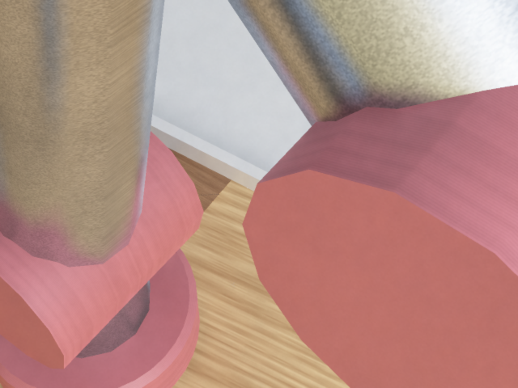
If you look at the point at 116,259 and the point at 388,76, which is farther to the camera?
the point at 116,259

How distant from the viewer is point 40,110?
1.213 feet

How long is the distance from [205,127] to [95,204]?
26.7 cm

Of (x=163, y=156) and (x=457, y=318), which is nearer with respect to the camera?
(x=457, y=318)

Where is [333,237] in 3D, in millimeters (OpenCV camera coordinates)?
(15, 9, 220)

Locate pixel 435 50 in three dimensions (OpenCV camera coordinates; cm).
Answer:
(3.3, -2.7, 20.5)

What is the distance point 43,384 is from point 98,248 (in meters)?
0.122

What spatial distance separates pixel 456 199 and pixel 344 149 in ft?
0.085

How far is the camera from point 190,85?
28.36 inches

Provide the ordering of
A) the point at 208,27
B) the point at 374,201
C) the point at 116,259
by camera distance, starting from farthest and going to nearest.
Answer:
the point at 208,27, the point at 116,259, the point at 374,201

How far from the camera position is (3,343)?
58.1 cm

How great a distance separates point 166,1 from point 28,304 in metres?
0.342

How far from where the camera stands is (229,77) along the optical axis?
72.4cm

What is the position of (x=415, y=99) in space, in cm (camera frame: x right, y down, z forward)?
(3.0, -1.8, 21.0)

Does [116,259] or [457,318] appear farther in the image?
[116,259]

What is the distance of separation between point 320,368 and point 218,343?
0.196 feet

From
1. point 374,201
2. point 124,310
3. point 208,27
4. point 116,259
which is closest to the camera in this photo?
point 374,201

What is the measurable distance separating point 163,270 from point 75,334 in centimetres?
11.3

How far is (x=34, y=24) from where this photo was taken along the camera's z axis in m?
0.326

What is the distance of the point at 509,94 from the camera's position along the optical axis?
0.206 m

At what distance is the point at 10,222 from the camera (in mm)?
463

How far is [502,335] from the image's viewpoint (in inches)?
8.01

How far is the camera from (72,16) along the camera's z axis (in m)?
0.323
